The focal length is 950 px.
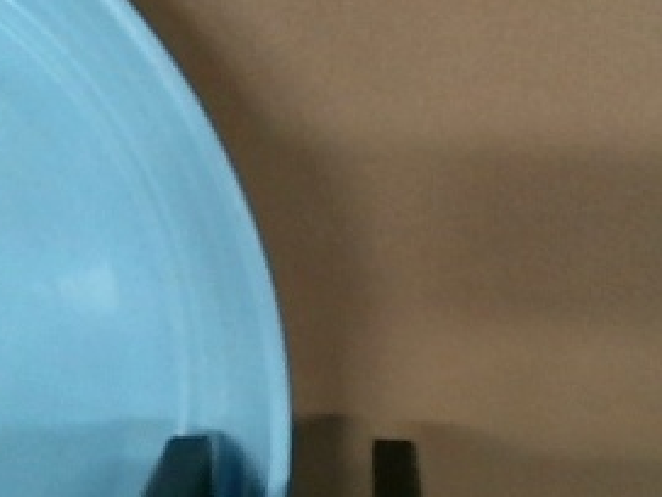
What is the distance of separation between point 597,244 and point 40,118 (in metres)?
0.095

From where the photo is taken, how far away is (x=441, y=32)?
0.507ft

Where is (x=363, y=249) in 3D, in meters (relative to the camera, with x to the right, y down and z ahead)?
(0.006, 0.000, 0.162)

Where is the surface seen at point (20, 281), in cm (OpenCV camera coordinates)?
(-5.1, 0.5, 15.7)

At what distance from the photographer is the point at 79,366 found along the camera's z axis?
16.0 centimetres

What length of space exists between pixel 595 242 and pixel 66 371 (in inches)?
3.60

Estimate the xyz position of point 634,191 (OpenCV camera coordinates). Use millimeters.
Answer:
(52, -10, 159)

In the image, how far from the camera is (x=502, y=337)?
165mm

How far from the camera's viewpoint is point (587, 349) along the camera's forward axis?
0.541ft

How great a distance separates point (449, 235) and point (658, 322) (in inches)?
1.56

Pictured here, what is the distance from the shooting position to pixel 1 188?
15.4cm

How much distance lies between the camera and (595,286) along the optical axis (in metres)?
0.163

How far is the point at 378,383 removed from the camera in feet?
0.549

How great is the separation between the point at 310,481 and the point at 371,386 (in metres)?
0.020

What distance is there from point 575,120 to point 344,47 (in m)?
0.041

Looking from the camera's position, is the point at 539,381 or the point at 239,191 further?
the point at 539,381

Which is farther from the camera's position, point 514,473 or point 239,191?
point 514,473

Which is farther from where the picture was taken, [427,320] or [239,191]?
[427,320]

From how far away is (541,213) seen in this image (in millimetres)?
160

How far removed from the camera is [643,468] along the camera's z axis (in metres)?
0.169
